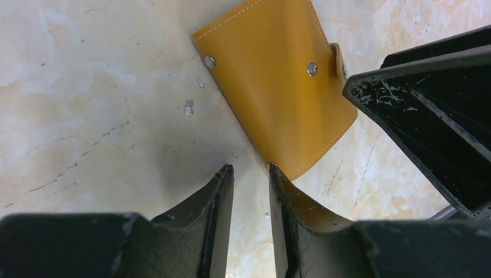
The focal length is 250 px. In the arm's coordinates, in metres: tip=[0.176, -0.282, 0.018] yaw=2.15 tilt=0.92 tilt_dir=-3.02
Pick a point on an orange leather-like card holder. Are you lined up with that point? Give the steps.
Orange leather-like card holder: pixel (264, 41)
Spot straight below the gripper: (241, 168)
Gap right in the picture: about 0.006 m
Gap up in the picture: about 0.075 m
Picture right, in the arm's axes = (cos(yaw), sin(yaw)) = (cos(2.15), sin(2.15)) = (-0.547, 0.837)
Picture up, in the arm's axes = (-sin(yaw), cos(yaw)) = (-0.837, -0.547)
Move = gap right * picture right + gap up * picture up = 0.006 * (-0.547, 0.837) + 0.075 * (-0.837, -0.547) = (-0.066, -0.036) m
Target = tip + move = (0.176, -0.282) + (-0.066, -0.036) = (0.110, -0.318) m
Distance to move = sqrt((-0.066)^2 + (-0.036)^2) = 0.075 m
Lined up (within 0.02 m)? 0.075 >= 0.02, so no
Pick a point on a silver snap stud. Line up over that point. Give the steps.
Silver snap stud: pixel (210, 63)
Spot straight below the gripper: (241, 168)
Gap right in the picture: about -0.024 m
Gap up in the picture: about 0.061 m
Picture right, in the arm's axes = (cos(yaw), sin(yaw)) = (cos(2.15), sin(2.15)) = (-0.547, 0.837)
Picture up, in the arm's axes = (-sin(yaw), cos(yaw)) = (-0.837, -0.547)
Move = gap right * picture right + gap up * picture up = -0.024 * (-0.547, 0.837) + 0.061 * (-0.837, -0.547) = (-0.038, -0.053) m
Target = tip + move = (0.176, -0.282) + (-0.038, -0.053) = (0.138, -0.335) m
Distance to move = sqrt((-0.038)^2 + (-0.053)^2) = 0.065 m
Already lined up (within 0.02 m)? 0.065 >= 0.02, so no
